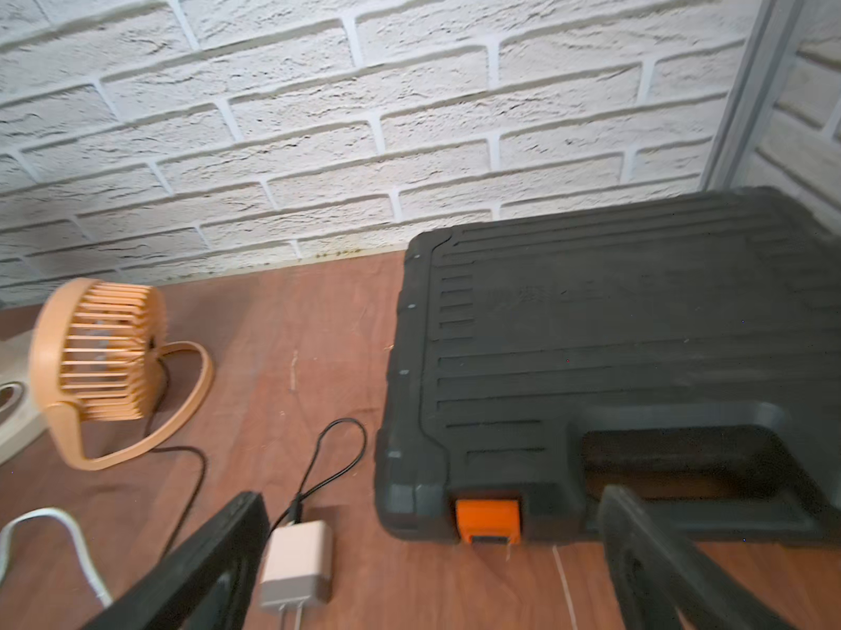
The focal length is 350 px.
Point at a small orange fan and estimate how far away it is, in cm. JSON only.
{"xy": [95, 349], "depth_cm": 32.7}
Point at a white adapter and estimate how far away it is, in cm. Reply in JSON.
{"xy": [296, 562], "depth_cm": 24.5}
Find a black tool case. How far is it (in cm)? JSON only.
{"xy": [656, 338], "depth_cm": 24.9}
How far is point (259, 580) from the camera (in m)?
0.259
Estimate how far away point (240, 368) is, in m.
0.420
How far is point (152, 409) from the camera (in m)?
0.391
